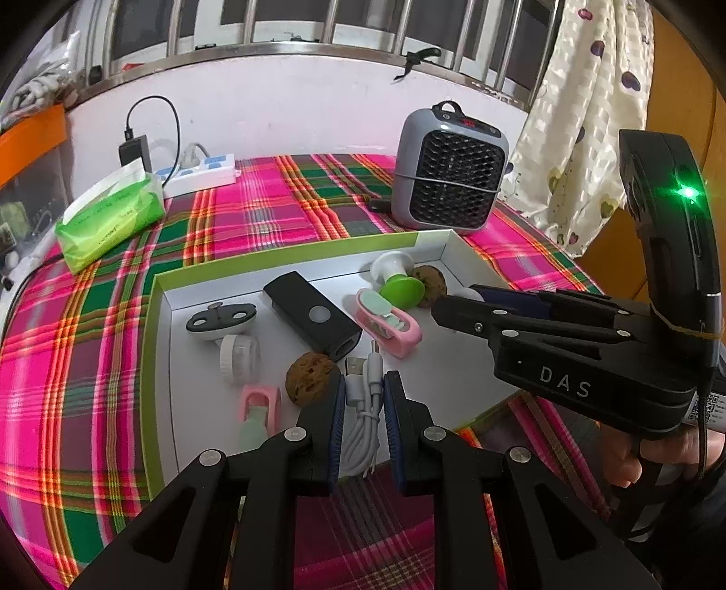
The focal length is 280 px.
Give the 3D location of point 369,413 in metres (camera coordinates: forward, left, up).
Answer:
(0.116, -0.003, -0.046)

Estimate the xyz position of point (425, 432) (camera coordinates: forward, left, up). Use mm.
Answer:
(78, -19, -38)

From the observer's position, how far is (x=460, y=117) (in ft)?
0.689

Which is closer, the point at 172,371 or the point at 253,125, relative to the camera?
the point at 172,371

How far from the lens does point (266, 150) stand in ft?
1.417

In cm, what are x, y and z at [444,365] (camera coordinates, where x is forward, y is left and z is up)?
(17.6, -5.4, -3.7)

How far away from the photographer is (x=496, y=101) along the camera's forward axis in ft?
1.534

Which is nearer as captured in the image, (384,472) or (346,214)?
(384,472)

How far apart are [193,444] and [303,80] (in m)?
0.526

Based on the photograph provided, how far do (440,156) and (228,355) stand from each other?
236mm

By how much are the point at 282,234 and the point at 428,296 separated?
146 millimetres

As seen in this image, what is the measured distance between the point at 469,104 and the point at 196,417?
69.8 centimetres

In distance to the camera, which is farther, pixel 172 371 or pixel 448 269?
pixel 448 269

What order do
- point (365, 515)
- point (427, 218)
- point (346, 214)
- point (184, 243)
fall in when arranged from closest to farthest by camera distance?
point (365, 515), point (184, 243), point (427, 218), point (346, 214)

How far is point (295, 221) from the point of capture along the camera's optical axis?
271 mm

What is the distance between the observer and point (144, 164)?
0.252m

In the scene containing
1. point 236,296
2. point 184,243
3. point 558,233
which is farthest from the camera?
point 558,233

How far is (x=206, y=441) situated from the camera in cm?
11.7

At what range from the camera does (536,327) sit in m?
0.100

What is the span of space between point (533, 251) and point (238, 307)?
0.353m

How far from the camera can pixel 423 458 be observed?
0.233ft

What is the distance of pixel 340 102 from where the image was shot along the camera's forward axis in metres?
0.409

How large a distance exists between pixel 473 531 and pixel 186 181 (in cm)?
41.7
